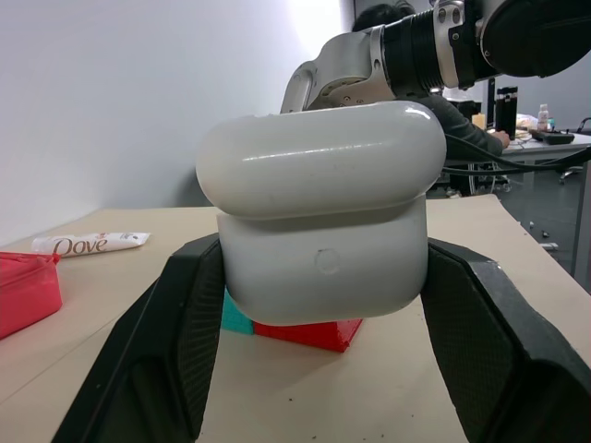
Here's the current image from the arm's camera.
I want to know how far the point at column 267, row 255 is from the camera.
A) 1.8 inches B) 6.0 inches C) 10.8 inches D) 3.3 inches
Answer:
D
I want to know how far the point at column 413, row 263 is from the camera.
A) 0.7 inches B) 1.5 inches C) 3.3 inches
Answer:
C
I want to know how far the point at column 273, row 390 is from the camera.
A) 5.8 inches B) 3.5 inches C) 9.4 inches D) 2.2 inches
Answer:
C
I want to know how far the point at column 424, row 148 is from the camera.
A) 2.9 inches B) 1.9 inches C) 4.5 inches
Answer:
A
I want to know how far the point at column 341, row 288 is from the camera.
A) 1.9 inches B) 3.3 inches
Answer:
B
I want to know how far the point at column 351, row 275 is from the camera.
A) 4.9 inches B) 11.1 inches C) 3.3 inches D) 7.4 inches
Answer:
C
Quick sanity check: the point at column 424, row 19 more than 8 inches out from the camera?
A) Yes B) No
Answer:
A
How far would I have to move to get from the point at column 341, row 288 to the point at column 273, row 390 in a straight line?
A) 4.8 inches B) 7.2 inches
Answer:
B
